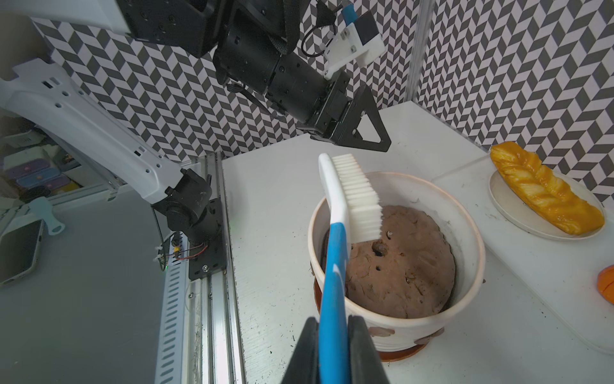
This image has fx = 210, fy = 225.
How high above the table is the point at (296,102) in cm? 27.6 cm
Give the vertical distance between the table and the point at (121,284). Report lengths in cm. 0.0 cm
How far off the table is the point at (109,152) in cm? 22.5 cm
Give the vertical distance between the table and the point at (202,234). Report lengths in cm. 2.9 cm
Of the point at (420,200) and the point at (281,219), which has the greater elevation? the point at (420,200)
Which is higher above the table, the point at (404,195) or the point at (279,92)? the point at (279,92)
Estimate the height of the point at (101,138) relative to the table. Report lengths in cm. 24.3 cm
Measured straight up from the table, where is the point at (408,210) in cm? 12.6 cm
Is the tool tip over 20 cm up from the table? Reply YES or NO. YES
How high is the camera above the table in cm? 39.0 cm
